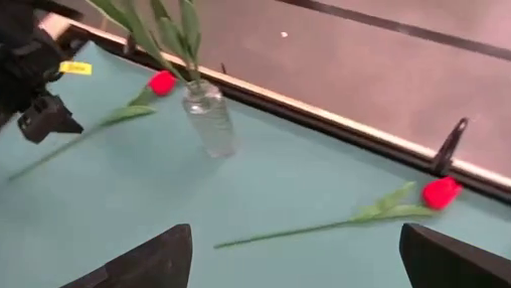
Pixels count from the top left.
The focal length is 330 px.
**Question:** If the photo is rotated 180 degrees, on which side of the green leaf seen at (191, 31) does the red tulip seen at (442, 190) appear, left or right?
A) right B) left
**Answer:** B

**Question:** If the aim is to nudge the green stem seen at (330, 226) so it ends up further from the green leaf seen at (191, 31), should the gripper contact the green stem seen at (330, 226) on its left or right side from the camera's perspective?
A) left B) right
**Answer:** A

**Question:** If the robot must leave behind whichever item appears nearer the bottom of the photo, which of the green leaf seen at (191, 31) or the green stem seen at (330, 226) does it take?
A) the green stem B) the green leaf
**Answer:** B

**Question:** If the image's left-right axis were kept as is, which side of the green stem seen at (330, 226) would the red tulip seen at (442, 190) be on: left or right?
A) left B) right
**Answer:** B

